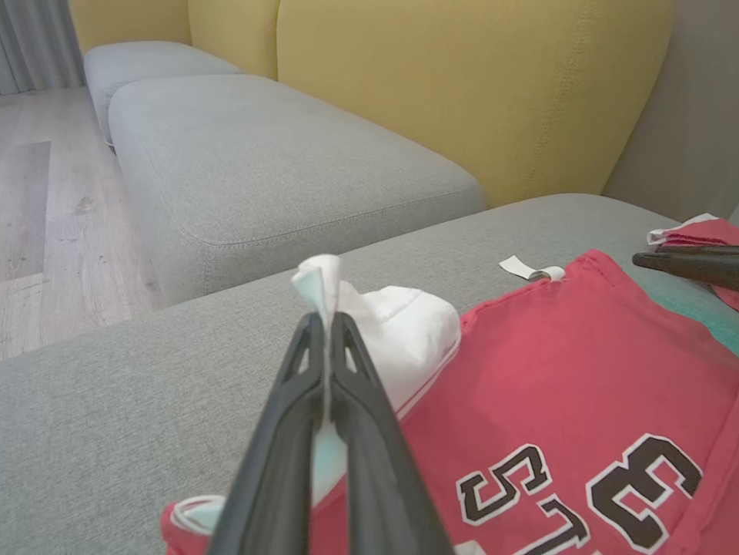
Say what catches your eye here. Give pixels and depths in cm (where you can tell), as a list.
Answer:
- yellow backrest (449, 77): 78.3 cm
- white cloth (399, 324)

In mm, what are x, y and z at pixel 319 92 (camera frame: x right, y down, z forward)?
(-160, -582, 1190)

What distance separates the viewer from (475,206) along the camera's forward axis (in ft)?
2.34

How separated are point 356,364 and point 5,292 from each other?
113.4 cm

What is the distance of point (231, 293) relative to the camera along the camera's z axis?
0.34m

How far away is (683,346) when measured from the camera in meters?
0.32

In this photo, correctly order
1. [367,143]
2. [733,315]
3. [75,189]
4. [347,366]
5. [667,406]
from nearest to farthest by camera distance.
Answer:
[347,366] → [667,406] → [733,315] → [367,143] → [75,189]

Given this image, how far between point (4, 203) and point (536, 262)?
63.70 inches

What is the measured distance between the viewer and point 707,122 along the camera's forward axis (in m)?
0.75

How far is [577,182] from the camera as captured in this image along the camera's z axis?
30.96 inches

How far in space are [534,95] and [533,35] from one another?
9.1cm

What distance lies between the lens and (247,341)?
278 mm

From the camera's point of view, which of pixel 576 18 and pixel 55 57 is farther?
pixel 55 57

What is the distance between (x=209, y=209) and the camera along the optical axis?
1.663ft

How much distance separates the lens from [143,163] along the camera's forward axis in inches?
26.73

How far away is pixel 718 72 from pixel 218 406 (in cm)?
98.1

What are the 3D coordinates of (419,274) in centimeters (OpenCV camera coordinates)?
(4.7, -0.3, 37.4)

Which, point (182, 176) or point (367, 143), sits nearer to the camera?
point (182, 176)
